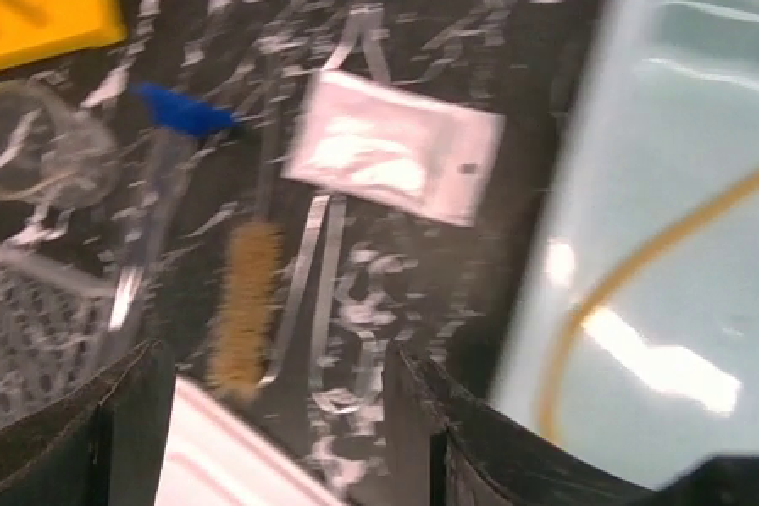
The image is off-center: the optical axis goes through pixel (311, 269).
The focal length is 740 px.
### Locate the white packet relative to the gripper fingertips. Express the answer as x, y, z in millimetres on the camera axes x forward, y right, z up.
(228, 52, 80)

